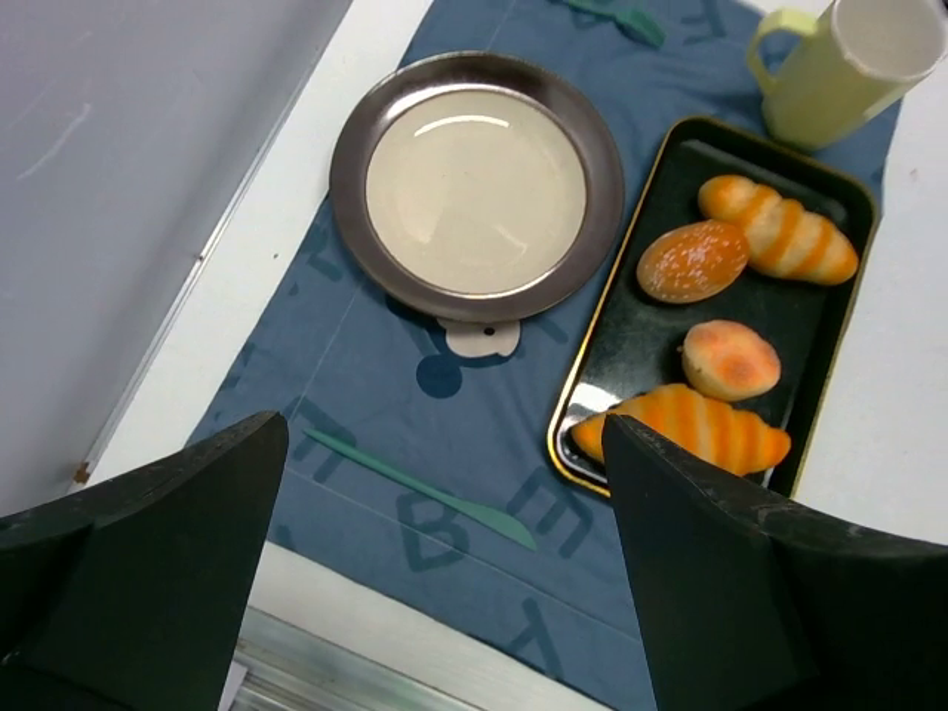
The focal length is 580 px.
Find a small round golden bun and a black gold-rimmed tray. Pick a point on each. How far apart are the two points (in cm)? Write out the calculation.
Small round golden bun: at (732, 366), depth ≈ 40.1 cm
Black gold-rimmed tray: at (627, 356), depth ≈ 44.6 cm
Gap across the image ≈ 6.1 cm
Depth gap = 44.6 − 40.1 = 4.5 cm
Straight-line distance = √(gap across the image² + depth gap²) = √(6.1² + 4.5²) = 7.6 cm
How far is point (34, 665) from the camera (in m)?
0.068
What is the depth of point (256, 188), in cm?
46.2
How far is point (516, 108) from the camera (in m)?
0.470
